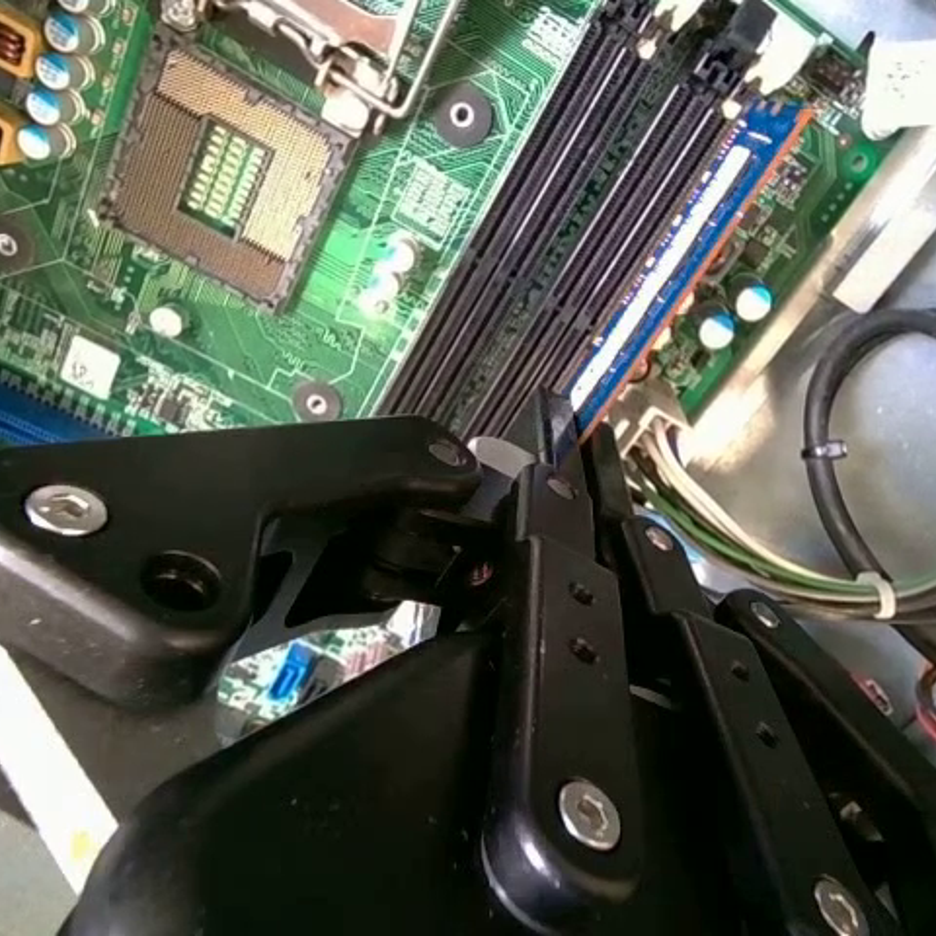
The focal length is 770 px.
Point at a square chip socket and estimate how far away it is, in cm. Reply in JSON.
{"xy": [225, 174], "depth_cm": 16.3}
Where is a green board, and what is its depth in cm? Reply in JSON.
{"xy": [55, 326], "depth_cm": 18.0}
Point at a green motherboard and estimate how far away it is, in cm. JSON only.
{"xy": [69, 277], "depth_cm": 17.5}
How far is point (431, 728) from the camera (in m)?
0.07
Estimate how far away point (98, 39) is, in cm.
15.1
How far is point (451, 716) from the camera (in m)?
0.07
